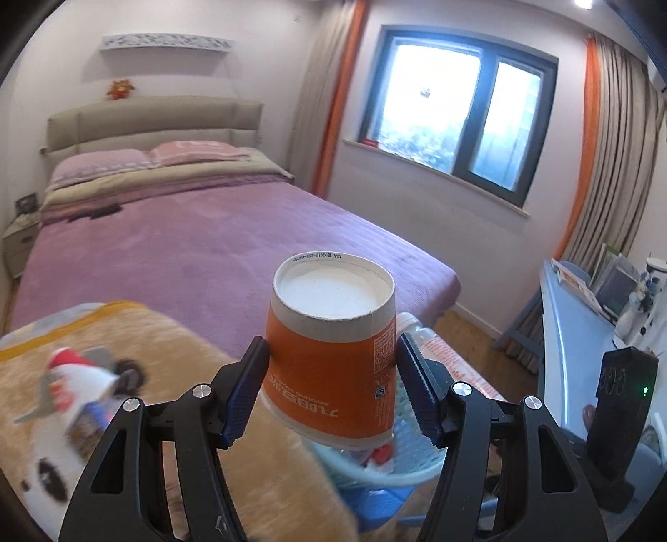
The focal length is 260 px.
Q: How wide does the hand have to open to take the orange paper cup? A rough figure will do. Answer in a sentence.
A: To fit around the orange paper cup, the fingers should spread 54 millimeters.
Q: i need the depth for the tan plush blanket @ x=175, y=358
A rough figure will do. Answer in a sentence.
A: The z-distance from the camera to the tan plush blanket is 239 millimeters.
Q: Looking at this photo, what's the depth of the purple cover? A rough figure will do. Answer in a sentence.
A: In camera coordinates, the purple cover has a depth of 790 millimeters.
